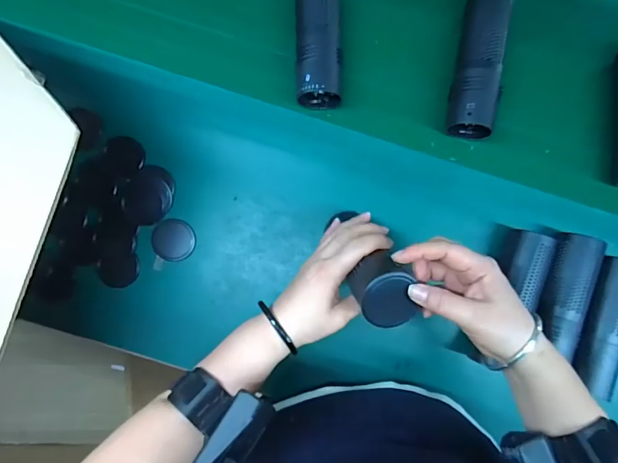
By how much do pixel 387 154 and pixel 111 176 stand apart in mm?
346

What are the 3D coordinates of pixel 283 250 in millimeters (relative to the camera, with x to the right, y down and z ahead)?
(-31, 24, 506)

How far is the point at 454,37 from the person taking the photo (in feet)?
1.714

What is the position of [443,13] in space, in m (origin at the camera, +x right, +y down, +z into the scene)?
(0.171, -0.275, 0.524)

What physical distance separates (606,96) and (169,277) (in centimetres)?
60.5

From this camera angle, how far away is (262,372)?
353 millimetres

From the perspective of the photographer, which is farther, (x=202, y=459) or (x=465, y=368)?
(x=465, y=368)

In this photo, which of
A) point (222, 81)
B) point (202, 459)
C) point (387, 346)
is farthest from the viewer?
point (222, 81)

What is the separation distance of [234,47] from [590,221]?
81.3 cm

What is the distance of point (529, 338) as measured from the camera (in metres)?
0.314

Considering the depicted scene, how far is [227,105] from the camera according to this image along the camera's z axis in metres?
0.512

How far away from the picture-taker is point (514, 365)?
321 millimetres

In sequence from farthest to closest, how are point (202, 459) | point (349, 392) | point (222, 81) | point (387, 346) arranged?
1. point (222, 81)
2. point (387, 346)
3. point (349, 392)
4. point (202, 459)

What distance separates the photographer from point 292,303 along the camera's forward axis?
370mm

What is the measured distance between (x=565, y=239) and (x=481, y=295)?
0.727 feet

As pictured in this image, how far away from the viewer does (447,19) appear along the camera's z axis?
1.720 feet

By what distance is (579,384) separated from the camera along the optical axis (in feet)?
1.010

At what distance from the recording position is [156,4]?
0.884 meters

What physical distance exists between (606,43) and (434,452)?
1.825 feet

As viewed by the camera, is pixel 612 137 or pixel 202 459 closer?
pixel 202 459

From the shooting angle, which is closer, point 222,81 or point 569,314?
point 569,314

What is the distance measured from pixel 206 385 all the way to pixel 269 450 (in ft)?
0.247

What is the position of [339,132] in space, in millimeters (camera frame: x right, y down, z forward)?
(40, -129, 537)
